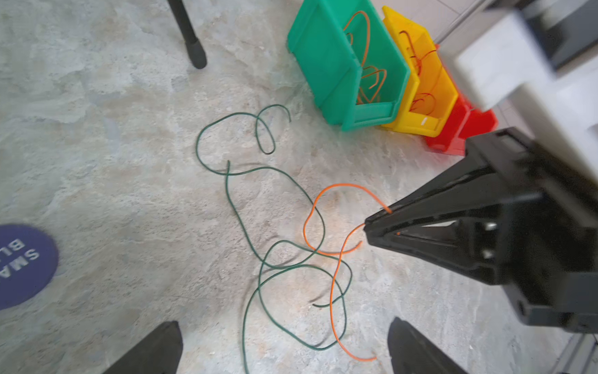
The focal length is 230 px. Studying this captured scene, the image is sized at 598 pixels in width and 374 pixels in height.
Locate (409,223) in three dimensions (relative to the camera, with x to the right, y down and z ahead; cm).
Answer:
(7.9, 2.5, 16.8)

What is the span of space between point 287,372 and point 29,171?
0.24 m

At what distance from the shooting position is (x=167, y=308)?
15.9cm

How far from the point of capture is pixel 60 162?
0.522 feet

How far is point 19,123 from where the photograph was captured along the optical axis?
0.16 m

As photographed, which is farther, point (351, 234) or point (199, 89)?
point (351, 234)

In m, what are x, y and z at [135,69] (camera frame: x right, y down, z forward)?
(-0.157, -0.105, 0.216)

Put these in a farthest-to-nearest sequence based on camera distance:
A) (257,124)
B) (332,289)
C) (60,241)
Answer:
(257,124) > (332,289) > (60,241)

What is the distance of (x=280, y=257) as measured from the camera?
219mm

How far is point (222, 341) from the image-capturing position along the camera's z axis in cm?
16.9

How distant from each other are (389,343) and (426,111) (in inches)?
16.49

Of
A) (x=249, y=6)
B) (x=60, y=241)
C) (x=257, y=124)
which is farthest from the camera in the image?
(x=249, y=6)

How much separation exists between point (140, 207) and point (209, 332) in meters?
0.11

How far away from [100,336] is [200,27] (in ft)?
1.00

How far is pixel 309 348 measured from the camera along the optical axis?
0.20 meters

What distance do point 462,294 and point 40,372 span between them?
45.3 centimetres

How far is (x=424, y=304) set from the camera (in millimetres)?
294

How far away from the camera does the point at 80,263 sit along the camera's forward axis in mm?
144

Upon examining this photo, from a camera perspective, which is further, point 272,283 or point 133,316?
point 272,283

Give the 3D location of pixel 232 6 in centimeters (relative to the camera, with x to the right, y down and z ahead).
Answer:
(-9.2, -23.0, 32.0)

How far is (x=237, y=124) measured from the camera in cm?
25.3

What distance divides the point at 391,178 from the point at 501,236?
9.57 inches

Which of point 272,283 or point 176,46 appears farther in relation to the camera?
point 176,46
